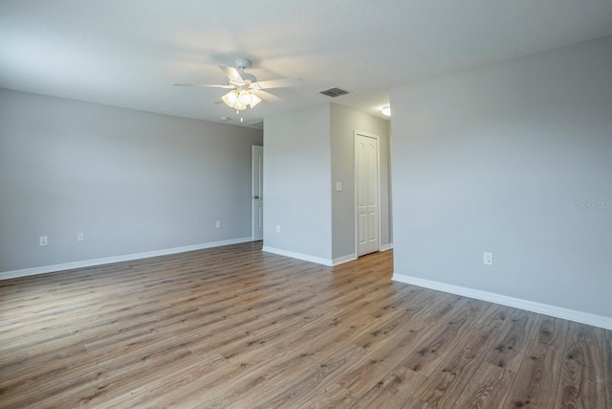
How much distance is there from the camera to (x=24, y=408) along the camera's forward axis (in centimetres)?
158

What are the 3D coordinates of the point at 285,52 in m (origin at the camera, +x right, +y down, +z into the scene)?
(-0.19, -1.43, 2.78)

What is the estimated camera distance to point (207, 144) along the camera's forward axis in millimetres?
5762

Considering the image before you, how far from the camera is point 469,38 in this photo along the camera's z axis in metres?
2.54

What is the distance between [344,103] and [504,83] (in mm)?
2109

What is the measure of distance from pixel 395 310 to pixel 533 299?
4.33ft

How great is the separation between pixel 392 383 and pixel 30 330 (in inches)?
115

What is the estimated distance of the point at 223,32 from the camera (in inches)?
95.7

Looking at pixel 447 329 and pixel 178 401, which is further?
pixel 447 329

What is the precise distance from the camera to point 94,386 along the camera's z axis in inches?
69.4

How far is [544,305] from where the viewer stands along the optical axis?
108 inches

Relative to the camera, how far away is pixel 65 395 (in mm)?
1686

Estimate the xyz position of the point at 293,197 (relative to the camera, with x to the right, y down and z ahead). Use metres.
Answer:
(-0.22, -0.11, 5.04)

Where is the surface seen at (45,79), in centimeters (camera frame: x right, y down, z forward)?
(-310, -148, 351)

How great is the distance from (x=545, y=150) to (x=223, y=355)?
328 centimetres

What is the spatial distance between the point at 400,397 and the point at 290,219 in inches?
142

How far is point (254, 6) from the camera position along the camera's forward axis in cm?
211

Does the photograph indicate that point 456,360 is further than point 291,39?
No

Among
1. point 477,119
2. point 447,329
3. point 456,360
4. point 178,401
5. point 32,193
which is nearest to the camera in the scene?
point 178,401

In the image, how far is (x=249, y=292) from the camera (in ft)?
11.0

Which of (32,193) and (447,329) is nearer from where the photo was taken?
(447,329)

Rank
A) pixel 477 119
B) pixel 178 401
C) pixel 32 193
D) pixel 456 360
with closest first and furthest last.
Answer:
1. pixel 178 401
2. pixel 456 360
3. pixel 477 119
4. pixel 32 193

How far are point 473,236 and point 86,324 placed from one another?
12.6 ft
